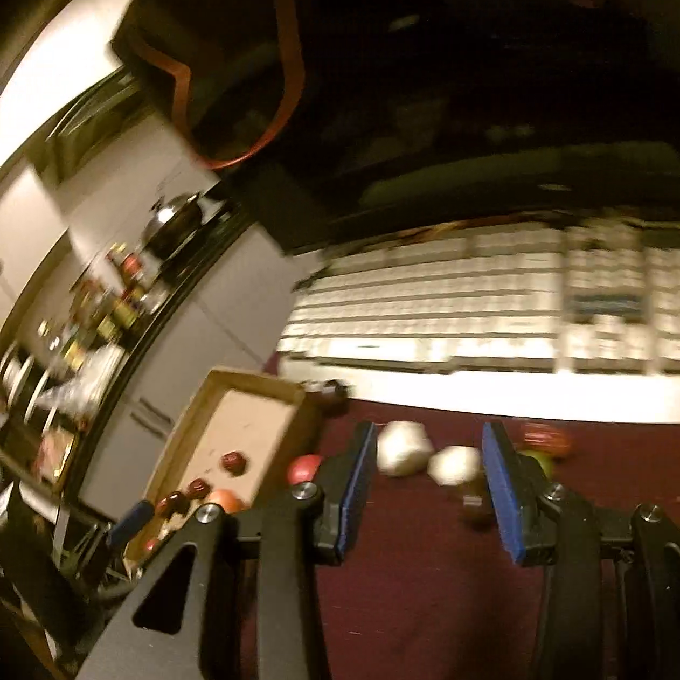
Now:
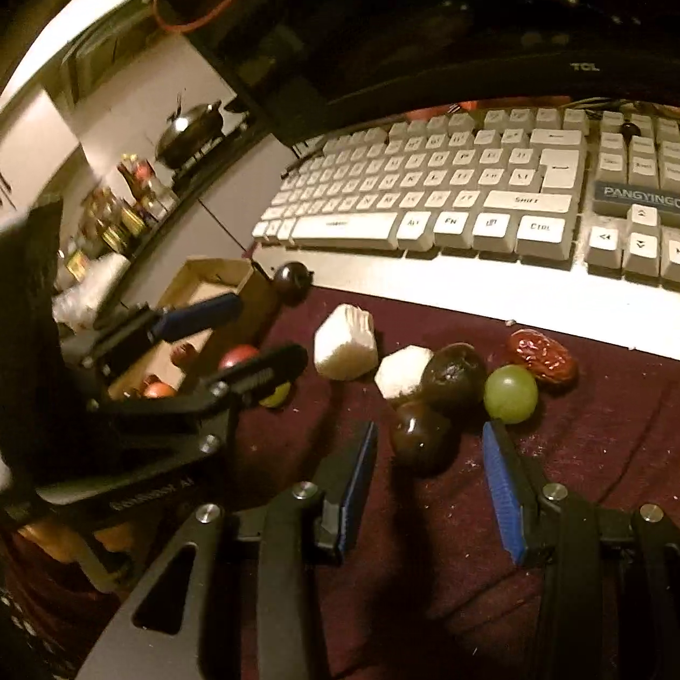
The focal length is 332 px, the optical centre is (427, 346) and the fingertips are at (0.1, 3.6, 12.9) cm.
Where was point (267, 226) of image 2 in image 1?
[296, 343]
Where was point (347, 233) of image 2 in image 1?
[380, 355]
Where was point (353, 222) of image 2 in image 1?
[383, 346]
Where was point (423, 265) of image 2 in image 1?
[445, 379]
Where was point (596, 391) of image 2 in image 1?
[589, 458]
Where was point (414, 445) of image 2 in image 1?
[463, 518]
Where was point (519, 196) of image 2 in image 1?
[515, 320]
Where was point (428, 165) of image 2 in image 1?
[435, 293]
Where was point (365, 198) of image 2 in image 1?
[387, 322]
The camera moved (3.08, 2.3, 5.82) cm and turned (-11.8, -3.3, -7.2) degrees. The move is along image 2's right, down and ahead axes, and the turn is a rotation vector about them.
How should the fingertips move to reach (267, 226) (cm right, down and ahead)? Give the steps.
Same point in image 1: (296, 343)
Lens distortion: too large to triangulate
Depth by eye ≈ 26.3 cm
Right of the camera ≈ -14.6 cm
Down from the camera ≈ -10.9 cm
Offset = (right, down, depth) - fingertips = (-14.6, -10.9, 26.3) - (0.1, 3.6, 12.9) = (-14.7, -14.5, 13.4) cm
Between the fingers? no
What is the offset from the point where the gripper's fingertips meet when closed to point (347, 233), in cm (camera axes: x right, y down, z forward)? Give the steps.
Same point in image 1: (380, 355)
Lens distortion: too large to triangulate
Depth by eye ≈ 20.0 cm
Right of the camera ≈ -5.1 cm
Down from the camera ≈ -7.2 cm
Offset = (right, down, depth) - fingertips = (-5.1, -7.2, 20.0) - (0.1, 3.6, 12.9) = (-5.2, -10.8, 7.1) cm
Between the fingers? no
